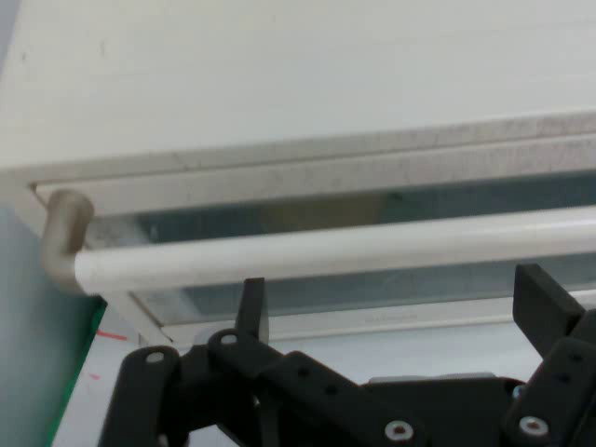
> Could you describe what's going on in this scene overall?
A black gripper is positioned close to a white unit that looks like a small oven or cabinet, with a glass panel in its front. A pale round bar with a greyish bracket at its left end runs across the panel. Beneath it is a white surface with some small red marks near the left.
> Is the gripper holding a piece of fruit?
No, it isn't.
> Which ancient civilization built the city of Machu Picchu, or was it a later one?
Machu Picchu was built by the Inca in the 15th century, so it is not truly ancient.
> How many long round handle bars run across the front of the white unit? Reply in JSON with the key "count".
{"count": 1}
> How far apart, point to point, are the pale bar at pixel (354, 250) and point (455, 365)? No need to be exact.
approx. 0.31 metres
> From where the camera stands, is the pale bar at pixel (354, 250) or point (290, 204) closer?
the pale bar at pixel (354, 250)
